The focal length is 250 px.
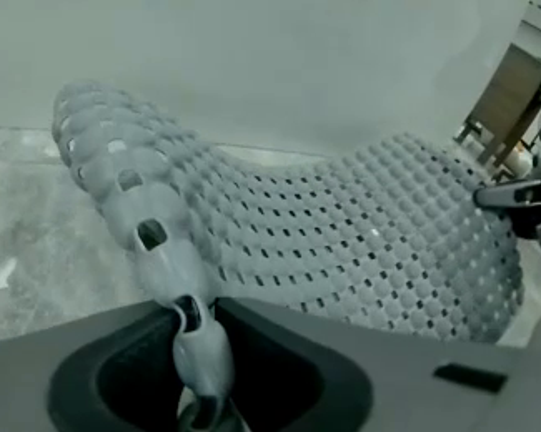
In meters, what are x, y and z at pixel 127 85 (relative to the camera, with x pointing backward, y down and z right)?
(-0.259, -0.169, -0.180)

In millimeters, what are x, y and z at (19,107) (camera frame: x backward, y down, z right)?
(-200, -135, -324)

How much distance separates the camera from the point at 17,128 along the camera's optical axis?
0.712 ft

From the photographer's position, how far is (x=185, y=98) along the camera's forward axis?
31.1 cm

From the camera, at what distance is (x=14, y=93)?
185 millimetres

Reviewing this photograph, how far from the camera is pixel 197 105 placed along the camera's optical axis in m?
0.33

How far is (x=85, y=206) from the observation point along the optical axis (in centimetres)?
21.2

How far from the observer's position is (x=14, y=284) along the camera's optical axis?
0.14 m

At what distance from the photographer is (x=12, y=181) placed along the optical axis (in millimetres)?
180

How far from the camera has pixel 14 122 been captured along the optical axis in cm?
20.9

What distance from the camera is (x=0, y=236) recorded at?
148 mm

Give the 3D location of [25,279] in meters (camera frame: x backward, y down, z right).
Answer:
(-0.147, 0.065, -0.196)
